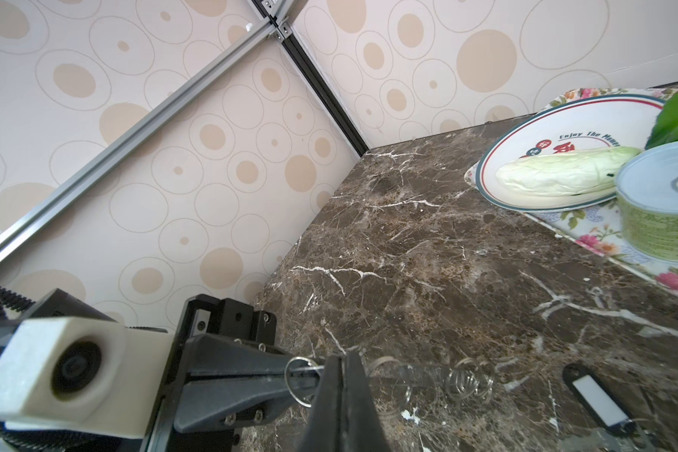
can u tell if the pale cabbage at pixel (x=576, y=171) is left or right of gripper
Right.

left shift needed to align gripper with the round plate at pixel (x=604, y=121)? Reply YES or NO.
NO.

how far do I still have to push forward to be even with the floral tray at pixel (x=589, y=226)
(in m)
~0.176m.

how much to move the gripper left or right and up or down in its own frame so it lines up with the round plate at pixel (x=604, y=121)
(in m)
0.340m to the right, 0.052m up.

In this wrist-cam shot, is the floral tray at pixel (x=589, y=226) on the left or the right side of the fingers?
Right.

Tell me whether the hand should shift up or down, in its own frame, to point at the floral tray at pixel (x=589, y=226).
Down.

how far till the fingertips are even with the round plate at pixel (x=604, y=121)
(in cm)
~28.1cm.

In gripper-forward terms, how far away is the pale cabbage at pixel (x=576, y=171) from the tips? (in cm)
~19.8cm.

